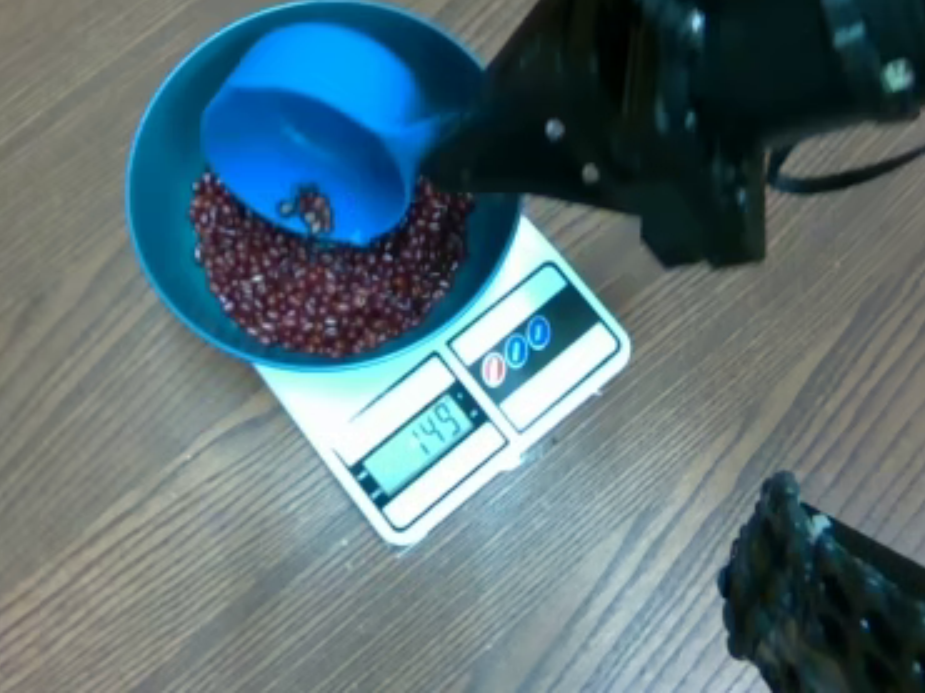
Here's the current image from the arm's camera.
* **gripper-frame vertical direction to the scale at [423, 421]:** Down
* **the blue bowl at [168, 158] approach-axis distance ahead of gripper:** 27.6 centimetres
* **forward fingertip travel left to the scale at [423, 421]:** 24.1 centimetres
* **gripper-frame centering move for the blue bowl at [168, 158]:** Left: 8.8 centimetres / down: 5.5 centimetres
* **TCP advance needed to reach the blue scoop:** 21.5 centimetres
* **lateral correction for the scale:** Right: 2.9 centimetres
